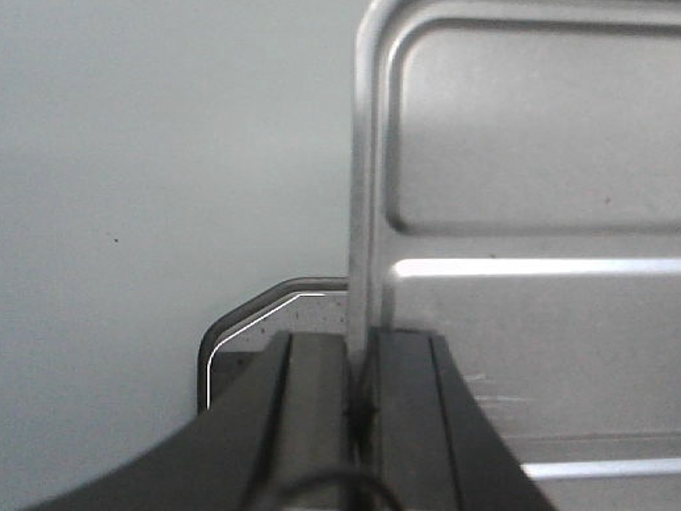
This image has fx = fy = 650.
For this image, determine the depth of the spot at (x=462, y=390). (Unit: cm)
10.4

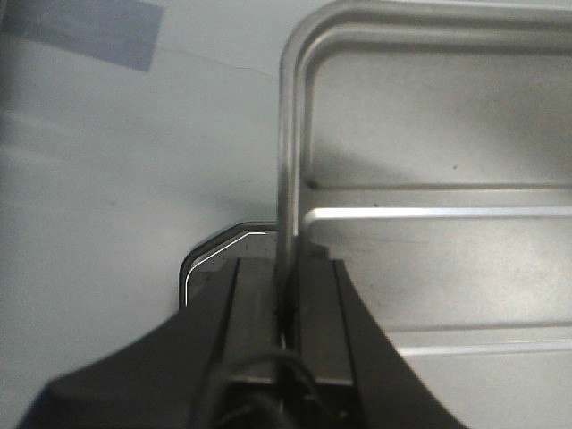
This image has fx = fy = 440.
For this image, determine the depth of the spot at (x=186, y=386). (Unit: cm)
6.1

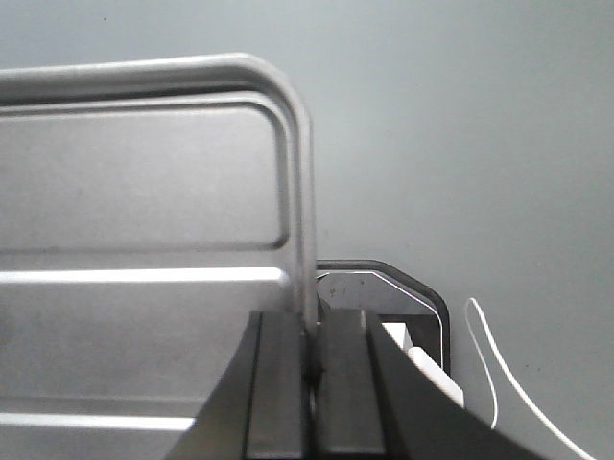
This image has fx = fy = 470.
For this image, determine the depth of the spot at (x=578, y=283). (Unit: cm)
96.4

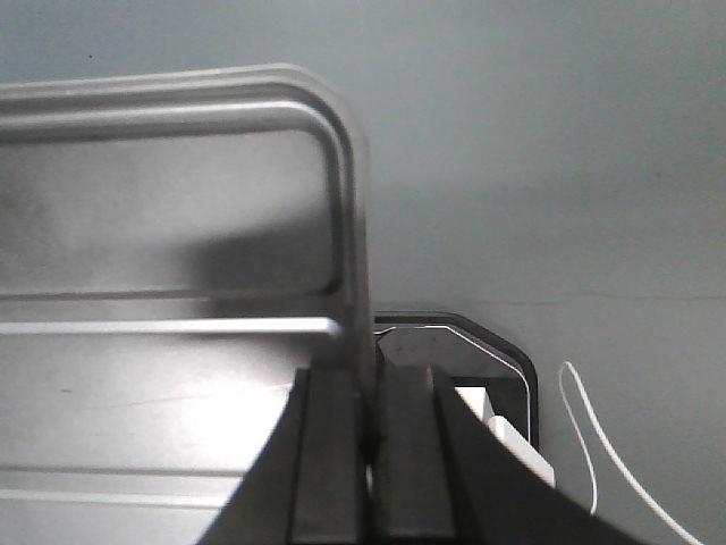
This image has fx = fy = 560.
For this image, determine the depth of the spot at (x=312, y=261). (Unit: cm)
13.6

